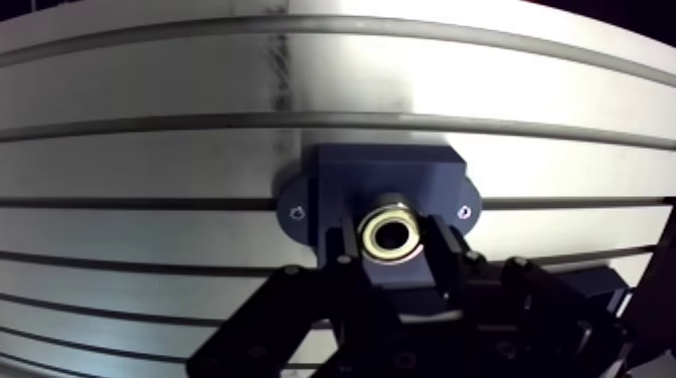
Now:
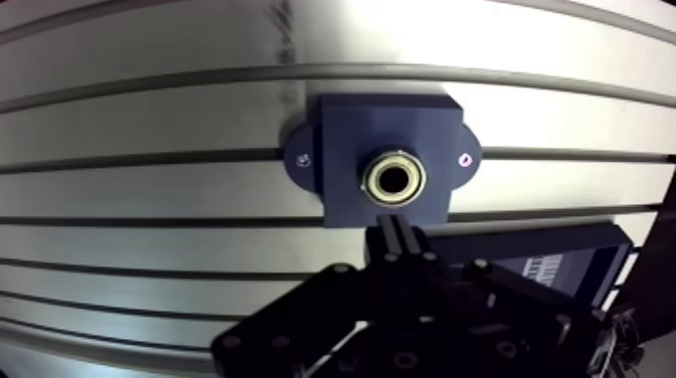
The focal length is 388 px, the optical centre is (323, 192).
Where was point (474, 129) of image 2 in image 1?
[475, 181]
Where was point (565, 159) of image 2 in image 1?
[564, 207]
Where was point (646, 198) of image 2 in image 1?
[641, 240]
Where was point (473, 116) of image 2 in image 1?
[475, 166]
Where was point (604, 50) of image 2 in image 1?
[607, 97]
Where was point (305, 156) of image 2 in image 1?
[299, 208]
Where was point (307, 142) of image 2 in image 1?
[301, 194]
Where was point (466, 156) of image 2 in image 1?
[465, 208]
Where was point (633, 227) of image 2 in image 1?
[628, 270]
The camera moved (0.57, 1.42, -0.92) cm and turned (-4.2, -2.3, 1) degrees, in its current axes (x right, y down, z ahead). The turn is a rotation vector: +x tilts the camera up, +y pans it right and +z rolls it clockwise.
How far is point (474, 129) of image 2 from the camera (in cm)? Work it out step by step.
In image 1: (475, 181)
Lens distortion: too large to triangulate
Depth ≈ 22.1 cm
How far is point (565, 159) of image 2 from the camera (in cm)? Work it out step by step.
In image 1: (564, 207)
Lens distortion: too large to triangulate
Depth ≈ 23.3 cm
